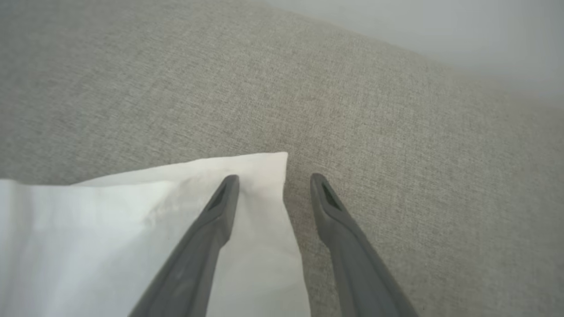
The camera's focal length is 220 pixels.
How far from the camera would you say pixel (404,12) is? I need it in m.
0.246
